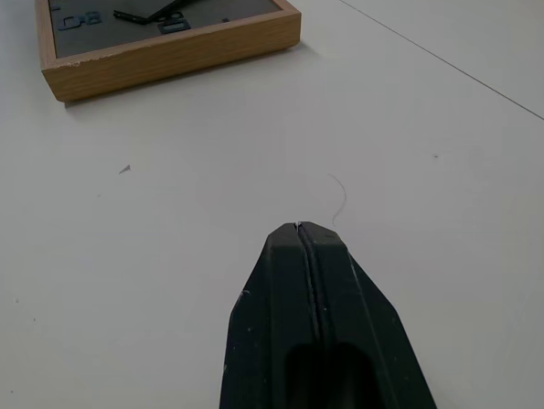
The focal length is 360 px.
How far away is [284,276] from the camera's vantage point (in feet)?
0.226

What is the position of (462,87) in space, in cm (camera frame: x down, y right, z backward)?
(-7.0, 11.3, -21.4)

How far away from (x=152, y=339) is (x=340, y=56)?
0.201m

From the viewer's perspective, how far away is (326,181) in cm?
16.3

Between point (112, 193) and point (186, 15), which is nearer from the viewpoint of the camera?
point (112, 193)

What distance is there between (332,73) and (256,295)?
0.608 feet

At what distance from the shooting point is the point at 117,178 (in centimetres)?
16.5

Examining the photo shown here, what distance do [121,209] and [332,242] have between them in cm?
10.8

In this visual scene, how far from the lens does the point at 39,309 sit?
12.5cm

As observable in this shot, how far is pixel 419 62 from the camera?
231mm

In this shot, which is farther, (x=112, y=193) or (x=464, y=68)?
(x=464, y=68)

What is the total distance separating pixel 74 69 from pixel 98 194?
8.0 cm

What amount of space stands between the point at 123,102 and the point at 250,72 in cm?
7.7

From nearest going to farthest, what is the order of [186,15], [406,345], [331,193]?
[406,345] → [331,193] → [186,15]

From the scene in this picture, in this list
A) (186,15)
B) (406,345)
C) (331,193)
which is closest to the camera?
(406,345)

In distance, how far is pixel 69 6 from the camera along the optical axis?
0.236m

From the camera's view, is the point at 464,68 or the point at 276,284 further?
the point at 464,68

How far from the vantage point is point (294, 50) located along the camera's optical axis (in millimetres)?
237

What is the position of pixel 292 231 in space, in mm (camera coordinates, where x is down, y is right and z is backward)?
(7, 5, -87)

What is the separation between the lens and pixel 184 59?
0.212 m

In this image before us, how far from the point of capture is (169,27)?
8.46 inches

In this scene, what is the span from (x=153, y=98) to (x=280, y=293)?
175 mm

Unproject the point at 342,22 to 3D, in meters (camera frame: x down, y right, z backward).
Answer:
(-0.132, 0.051, -0.259)
